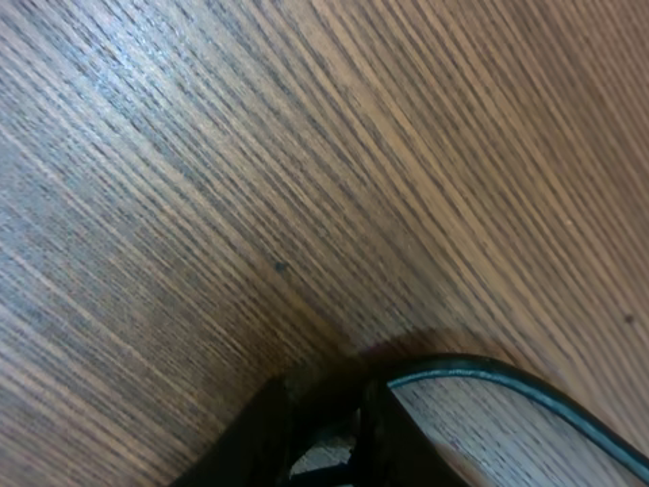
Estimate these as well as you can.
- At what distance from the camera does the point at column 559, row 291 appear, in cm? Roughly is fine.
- 11 centimetres
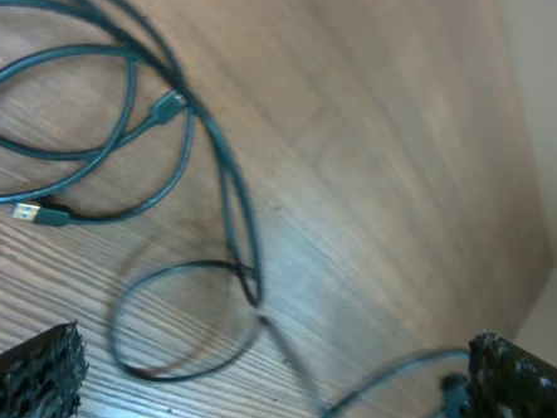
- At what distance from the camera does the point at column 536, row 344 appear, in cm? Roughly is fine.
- 96 centimetres
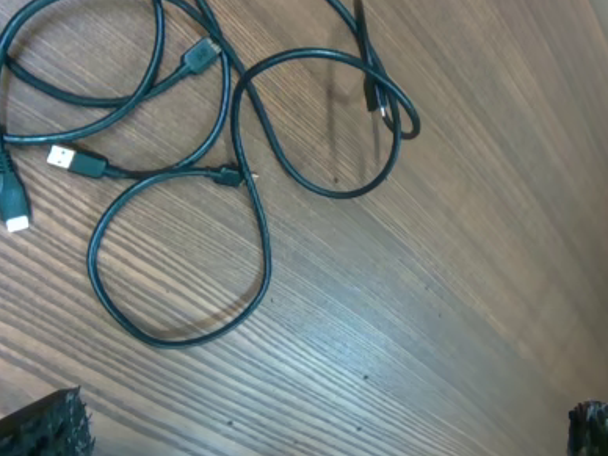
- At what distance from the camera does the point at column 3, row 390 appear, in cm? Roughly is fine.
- 31 centimetres
